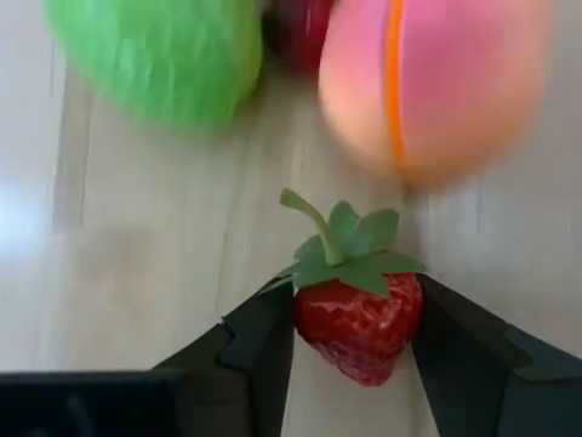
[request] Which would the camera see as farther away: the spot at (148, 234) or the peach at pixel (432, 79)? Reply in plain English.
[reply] Depth comparison of the spot at (148, 234) and the peach at pixel (432, 79): the farther is the spot at (148, 234).
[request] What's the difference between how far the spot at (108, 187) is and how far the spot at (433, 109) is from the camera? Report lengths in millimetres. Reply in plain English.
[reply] Depth-wise, the spot at (108, 187) exceeds the spot at (433, 109) by 60 mm.
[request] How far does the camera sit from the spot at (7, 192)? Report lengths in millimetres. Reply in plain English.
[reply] The depth at the spot at (7, 192) is 142 mm.
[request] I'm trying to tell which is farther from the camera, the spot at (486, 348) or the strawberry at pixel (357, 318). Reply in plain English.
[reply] Between the spot at (486, 348) and the strawberry at pixel (357, 318), the object deeper in the scene is the strawberry at pixel (357, 318).
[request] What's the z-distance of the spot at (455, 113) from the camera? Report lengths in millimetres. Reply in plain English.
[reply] The distance between the lens and the spot at (455, 113) is 75 mm.
